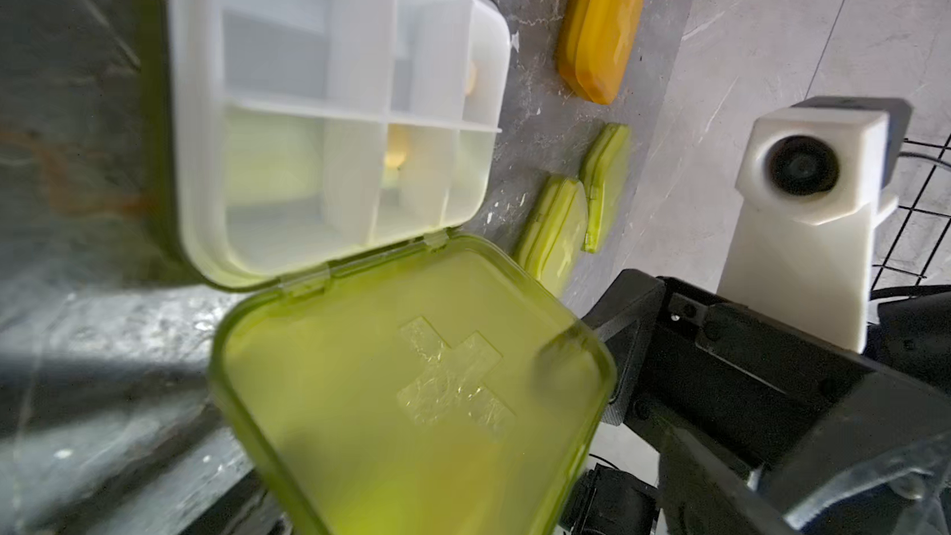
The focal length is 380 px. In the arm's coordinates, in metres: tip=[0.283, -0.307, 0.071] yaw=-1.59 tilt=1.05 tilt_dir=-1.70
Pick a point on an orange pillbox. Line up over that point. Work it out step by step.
Orange pillbox: at (601, 8)
Spot straight below the gripper: (330, 364)
Error right in the image ~ 0.166 m
Error up in the image ~ 0.084 m
Image right, in the arm's axes = (cos(yaw), sin(yaw)) = (cos(-1.59), sin(-1.59)) = (-0.019, -1.000)
Image up, in the arm's axes = (-sin(yaw), cos(yaw)) = (1.000, -0.019)
Move = error right * image right + error up * image up = 0.166 * (-0.019, -1.000) + 0.084 * (1.000, -0.019) = (0.081, -0.168) m
New position = tip + move = (0.283, -0.307) + (0.081, -0.168) = (0.364, -0.475) m
Distance to move = sqrt(0.081**2 + (-0.168)**2) = 0.187 m
Already lined up (within 0.02 m)? 0.187 >= 0.02, so no
